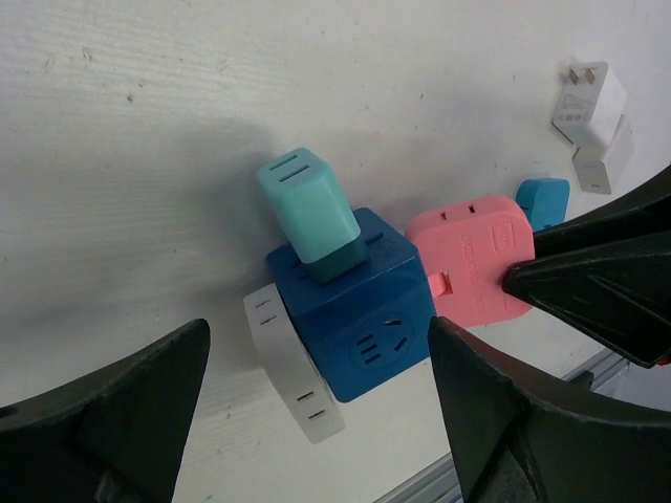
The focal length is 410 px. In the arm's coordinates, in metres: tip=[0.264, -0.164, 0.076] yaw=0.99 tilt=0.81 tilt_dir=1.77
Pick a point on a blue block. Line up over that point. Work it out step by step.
Blue block: pixel (362, 324)
Where the gripper would land: (290, 303)
Error right in the image: about 0.025 m
Error up in the image: about -0.010 m
Image right, in the arm's axes = (cos(yaw), sin(yaw)) = (cos(0.99), sin(0.99)) = (0.549, 0.836)
Image up, in the arm's axes = (-sin(yaw), cos(yaw)) = (-0.836, 0.549)
Move = error right * image right + error up * image up = 0.025 * (0.549, 0.836) + (-0.010) * (-0.836, 0.549) = (0.022, 0.015) m
New position = tip + move = (0.264, -0.164) + (0.022, 0.015) = (0.286, -0.149) m
Distance to move = sqrt(0.022^2 + 0.015^2) = 0.027 m
Already lined up (within 0.02 m)? 0.027 >= 0.02, so no
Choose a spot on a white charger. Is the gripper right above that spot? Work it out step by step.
White charger: pixel (590, 107)
Where the gripper would land: (290, 303)
Error right in the image: about 0.296 m
Error up in the image: about 0.085 m
Image right, in the arm's axes = (cos(yaw), sin(yaw)) = (cos(0.99), sin(0.99)) = (0.549, 0.836)
Image up, in the arm's axes = (-sin(yaw), cos(yaw)) = (-0.836, 0.549)
Move = error right * image right + error up * image up = 0.296 * (0.549, 0.836) + 0.085 * (-0.836, 0.549) = (0.091, 0.294) m
New position = tip + move = (0.264, -0.164) + (0.091, 0.294) = (0.355, 0.130) m
Distance to move = sqrt(0.091^2 + 0.294^2) = 0.308 m
Lined up (within 0.02 m)? 0.308 >= 0.02, so no
